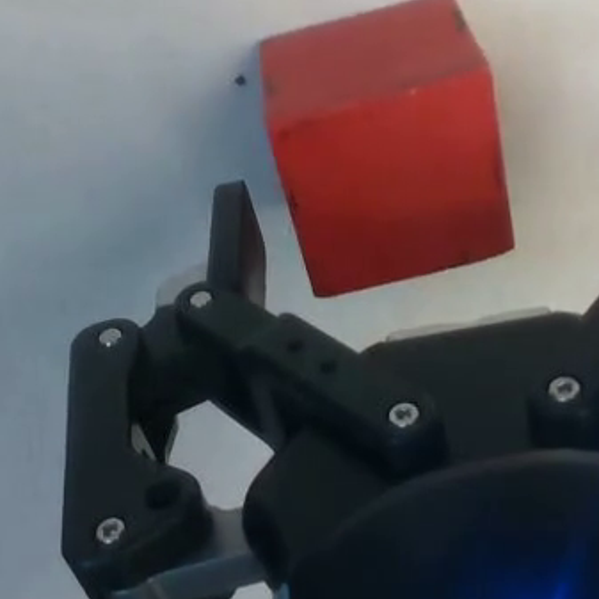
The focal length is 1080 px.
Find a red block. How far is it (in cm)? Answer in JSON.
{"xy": [383, 128], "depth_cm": 23.3}
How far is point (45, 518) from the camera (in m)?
0.367
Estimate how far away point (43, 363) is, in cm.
32.9
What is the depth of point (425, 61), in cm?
23.7
